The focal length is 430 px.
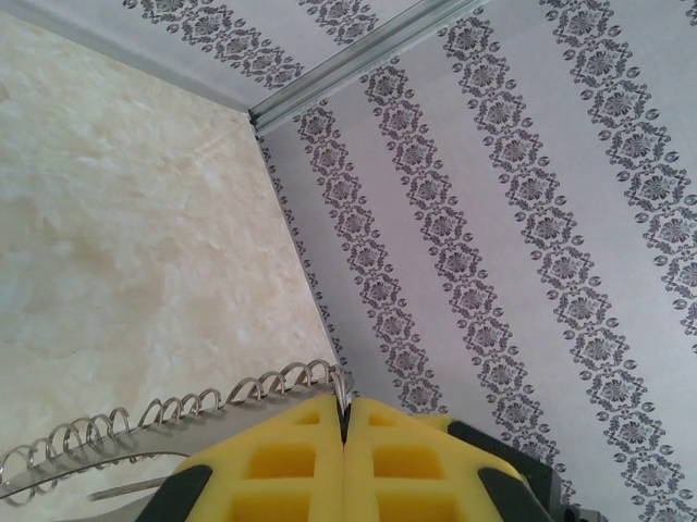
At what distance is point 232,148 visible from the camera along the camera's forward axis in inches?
23.63

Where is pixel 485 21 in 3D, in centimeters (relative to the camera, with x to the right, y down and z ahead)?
(20.7, -35.1, 61.1)

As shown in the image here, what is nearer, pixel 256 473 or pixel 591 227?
pixel 256 473

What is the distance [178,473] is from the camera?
6.3cm

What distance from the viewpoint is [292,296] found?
597mm

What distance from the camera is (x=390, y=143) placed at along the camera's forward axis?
679mm

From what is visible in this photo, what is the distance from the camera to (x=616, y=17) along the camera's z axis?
1.800 ft

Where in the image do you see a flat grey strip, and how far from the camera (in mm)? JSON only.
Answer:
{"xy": [127, 489], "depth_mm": 300}

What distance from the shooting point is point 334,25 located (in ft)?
1.982

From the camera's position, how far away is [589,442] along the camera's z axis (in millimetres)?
596

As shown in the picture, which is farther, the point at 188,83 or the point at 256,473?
the point at 188,83

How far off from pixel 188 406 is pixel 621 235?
564 mm

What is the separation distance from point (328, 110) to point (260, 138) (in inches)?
5.34

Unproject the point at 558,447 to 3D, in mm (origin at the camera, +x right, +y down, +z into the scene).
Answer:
(313, 264, 612)

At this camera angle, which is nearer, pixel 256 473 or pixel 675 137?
pixel 256 473

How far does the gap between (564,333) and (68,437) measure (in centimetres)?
58.9

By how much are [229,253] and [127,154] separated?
5.92 inches

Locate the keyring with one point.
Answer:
(208,401)

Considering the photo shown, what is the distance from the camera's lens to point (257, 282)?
53.4cm
